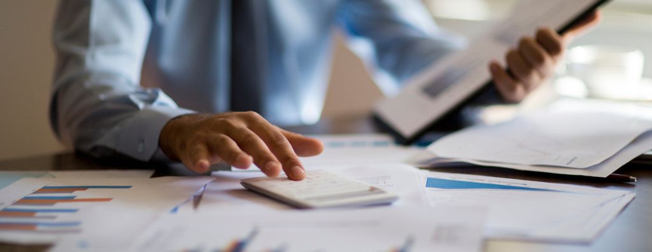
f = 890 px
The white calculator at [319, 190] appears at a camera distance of 31.1 in.
